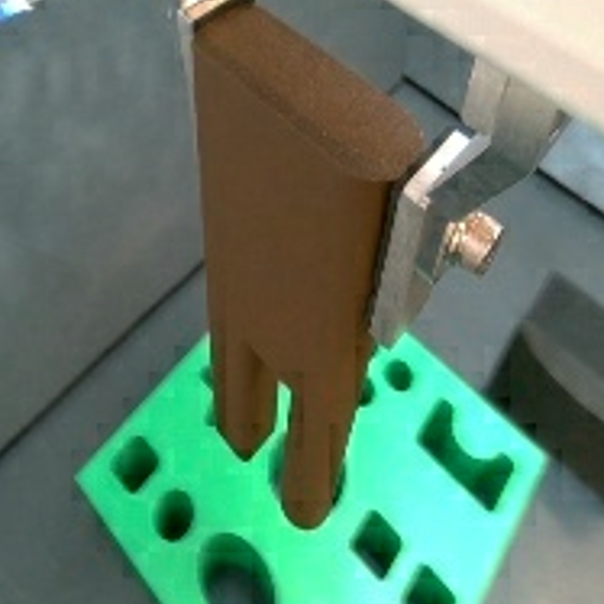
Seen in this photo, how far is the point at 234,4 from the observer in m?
0.15

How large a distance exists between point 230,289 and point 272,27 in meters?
0.07

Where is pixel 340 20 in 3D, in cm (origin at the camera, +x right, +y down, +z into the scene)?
(4.5, -24.9, 60.7)

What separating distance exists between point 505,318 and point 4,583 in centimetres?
44.9

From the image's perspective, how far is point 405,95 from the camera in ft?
2.30

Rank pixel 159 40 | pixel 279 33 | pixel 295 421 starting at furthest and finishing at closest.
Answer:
pixel 159 40 > pixel 295 421 > pixel 279 33

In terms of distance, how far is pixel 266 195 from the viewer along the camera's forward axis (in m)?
0.14

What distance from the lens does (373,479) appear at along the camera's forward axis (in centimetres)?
34.6

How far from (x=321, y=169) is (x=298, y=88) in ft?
0.06

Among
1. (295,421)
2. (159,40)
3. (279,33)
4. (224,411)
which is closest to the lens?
(279,33)

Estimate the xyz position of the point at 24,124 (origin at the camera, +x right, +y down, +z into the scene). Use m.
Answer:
(-0.218, -0.105, 0.384)

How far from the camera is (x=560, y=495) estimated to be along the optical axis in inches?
15.88

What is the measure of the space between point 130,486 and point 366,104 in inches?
12.11

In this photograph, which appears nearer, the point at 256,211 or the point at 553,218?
the point at 256,211

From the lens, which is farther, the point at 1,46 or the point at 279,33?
the point at 1,46

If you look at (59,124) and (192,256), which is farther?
(192,256)

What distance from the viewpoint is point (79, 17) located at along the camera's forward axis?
1.322 ft

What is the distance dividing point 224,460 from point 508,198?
39.4 centimetres

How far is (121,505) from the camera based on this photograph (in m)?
0.32

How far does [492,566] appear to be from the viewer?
32.5cm

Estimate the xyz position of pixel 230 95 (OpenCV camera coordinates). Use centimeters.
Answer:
(-1.9, -4.2, 13.8)

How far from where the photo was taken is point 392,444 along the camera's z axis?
0.36m

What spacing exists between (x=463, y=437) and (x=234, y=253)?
0.26 m
